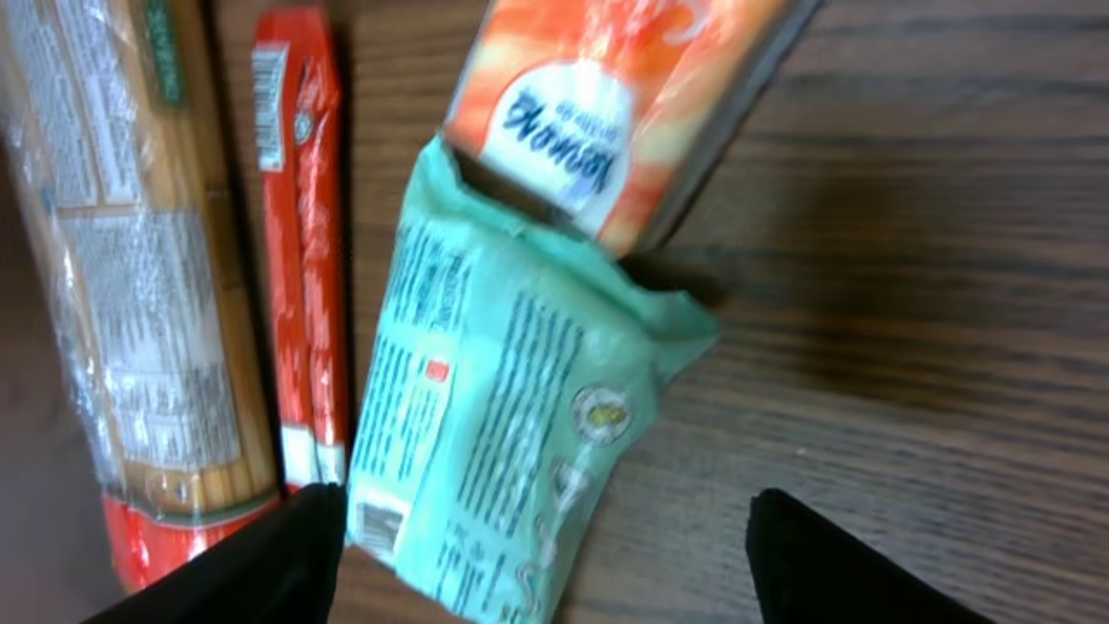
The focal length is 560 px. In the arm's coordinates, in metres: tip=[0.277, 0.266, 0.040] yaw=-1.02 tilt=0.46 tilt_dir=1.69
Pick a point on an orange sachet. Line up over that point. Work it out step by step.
Orange sachet: at (605, 96)
Spot straight below the gripper: (598, 451)
Offset right in the picture ≈ 0.000 m
Offset up in the picture ≈ 0.069 m
Picture right, in the arm's axes = (cos(yaw), sin(yaw)) = (cos(-1.02), sin(-1.02)) = (0.523, -0.852)
Picture up, in the arm's axes = (-sin(yaw), cos(yaw)) = (0.852, 0.523)
Move = offset right · picture right + offset up · picture up = 0.000 · (0.523, -0.852) + 0.069 · (0.852, 0.523) = (0.059, 0.036) m
New position = tip + move = (0.277, 0.266) + (0.059, 0.036) = (0.336, 0.302) m
Distance to move = √(0.059² + 0.036²) = 0.069 m
Lined up before the move (within 0.02 m)? 0.069 ≥ 0.02, so no
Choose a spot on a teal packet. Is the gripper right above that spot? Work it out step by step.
Teal packet: at (494, 416)
Spot straight below the gripper: (598, 451)
Offset right in the picture ≈ -0.025 m
Offset up in the picture ≈ 0.003 m
Picture right, in the arm's axes = (cos(yaw), sin(yaw)) = (cos(-1.02), sin(-1.02)) = (0.523, -0.852)
Picture up, in the arm's axes = (-sin(yaw), cos(yaw)) = (0.852, 0.523)
Move = offset right · picture right + offset up · picture up = -0.025 · (0.523, -0.852) + 0.003 · (0.852, 0.523) = (-0.011, 0.023) m
New position = tip + move = (0.277, 0.266) + (-0.011, 0.023) = (0.266, 0.289) m
Distance to move = √((-0.011)² + 0.023²) = 0.025 m
Lined up (within 0.02 m)? 0.025 ≥ 0.02, so no
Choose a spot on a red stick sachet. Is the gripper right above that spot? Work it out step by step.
Red stick sachet: at (305, 243)
Spot straight below the gripper: (598, 451)
Offset right in the picture ≈ -0.095 m
Offset up in the picture ≈ 0.036 m
Picture right, in the arm's axes = (cos(yaw), sin(yaw)) = (cos(-1.02), sin(-1.02)) = (0.523, -0.852)
Picture up, in the arm's axes = (-sin(yaw), cos(yaw)) = (0.852, 0.523)
Move = offset right · picture right + offset up · picture up = -0.095 · (0.523, -0.852) + 0.036 · (0.852, 0.523) = (-0.019, 0.100) m
New position = tip + move = (0.277, 0.266) + (-0.019, 0.100) = (0.258, 0.366) m
Distance to move = √((-0.019)² + 0.100²) = 0.102 m
Lined up (within 0.02 m)? 0.102 ≥ 0.02, so no
